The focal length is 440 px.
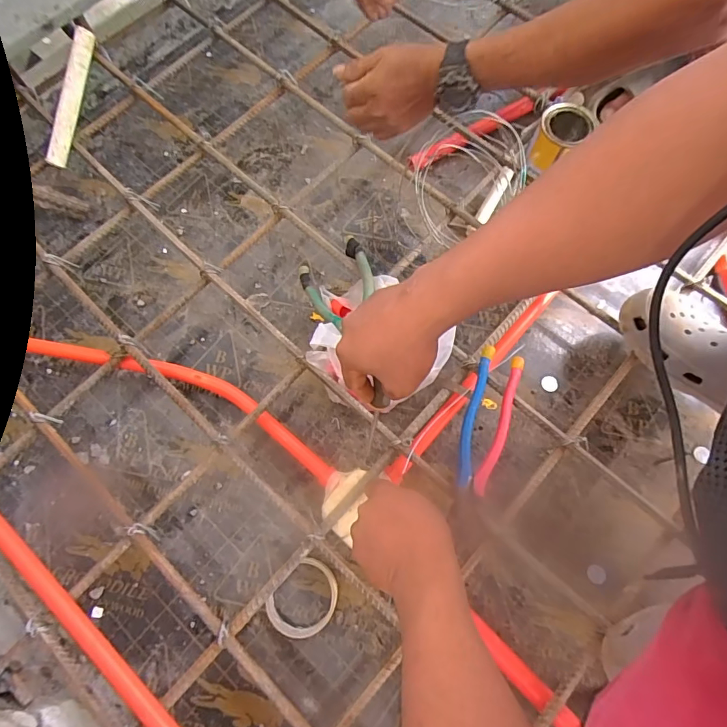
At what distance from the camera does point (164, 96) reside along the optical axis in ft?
2.71

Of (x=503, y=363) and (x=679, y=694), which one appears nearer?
(x=679, y=694)

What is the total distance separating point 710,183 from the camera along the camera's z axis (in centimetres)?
24.6

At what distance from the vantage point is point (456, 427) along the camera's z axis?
0.63 metres

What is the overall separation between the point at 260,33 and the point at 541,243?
0.88m

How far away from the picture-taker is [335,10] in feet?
2.99

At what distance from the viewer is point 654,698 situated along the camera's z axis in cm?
19.5

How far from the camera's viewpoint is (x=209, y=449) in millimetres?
635

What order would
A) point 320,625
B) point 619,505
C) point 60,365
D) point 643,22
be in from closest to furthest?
point 643,22
point 320,625
point 619,505
point 60,365

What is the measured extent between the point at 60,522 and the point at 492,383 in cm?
60.9

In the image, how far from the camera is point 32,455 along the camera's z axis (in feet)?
2.06

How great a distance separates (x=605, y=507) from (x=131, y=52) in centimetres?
117.3

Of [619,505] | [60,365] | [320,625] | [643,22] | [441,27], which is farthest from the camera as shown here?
[441,27]

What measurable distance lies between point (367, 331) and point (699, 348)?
1.400 ft

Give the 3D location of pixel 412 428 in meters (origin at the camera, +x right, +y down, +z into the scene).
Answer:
(0.063, 0.084, 0.576)

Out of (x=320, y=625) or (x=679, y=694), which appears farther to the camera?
(x=320, y=625)

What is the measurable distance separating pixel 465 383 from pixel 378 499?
0.22 metres

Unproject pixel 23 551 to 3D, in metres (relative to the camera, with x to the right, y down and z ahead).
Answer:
(-0.399, 0.220, 0.521)

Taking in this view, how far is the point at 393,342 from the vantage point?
37.4cm

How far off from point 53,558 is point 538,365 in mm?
719

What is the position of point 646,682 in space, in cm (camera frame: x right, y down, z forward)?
(13.1, 14.8, 20.6)

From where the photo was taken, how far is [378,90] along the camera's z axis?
544 millimetres

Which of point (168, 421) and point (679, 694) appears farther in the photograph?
point (168, 421)
